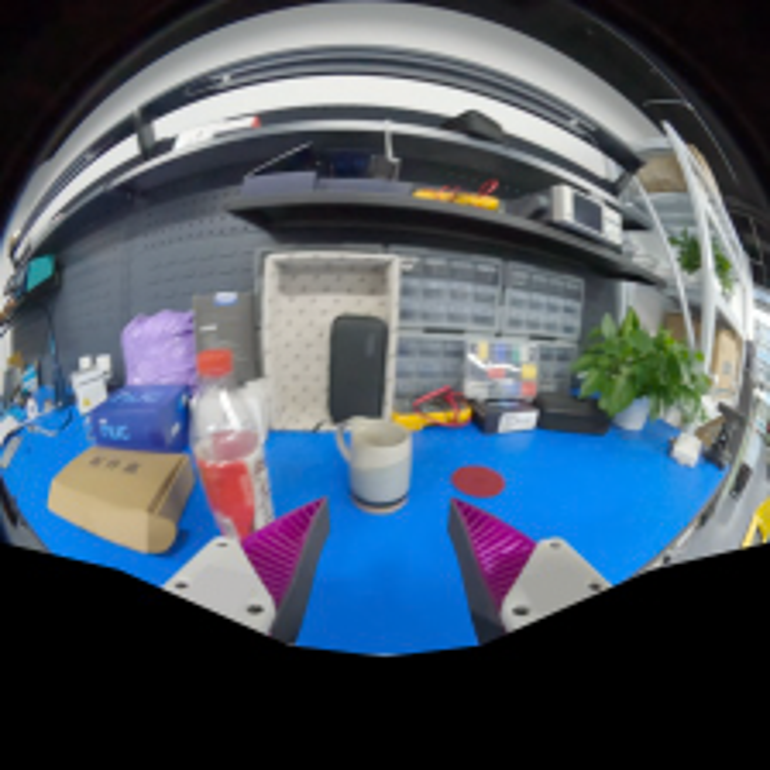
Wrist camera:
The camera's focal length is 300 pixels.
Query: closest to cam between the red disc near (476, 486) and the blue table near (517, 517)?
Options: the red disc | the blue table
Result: the blue table
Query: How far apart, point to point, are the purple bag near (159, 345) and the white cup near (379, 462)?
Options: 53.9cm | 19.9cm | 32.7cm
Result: 53.9cm
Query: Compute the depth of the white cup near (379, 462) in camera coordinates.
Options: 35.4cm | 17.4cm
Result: 35.4cm
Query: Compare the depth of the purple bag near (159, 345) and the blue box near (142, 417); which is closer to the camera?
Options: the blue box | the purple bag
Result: the blue box
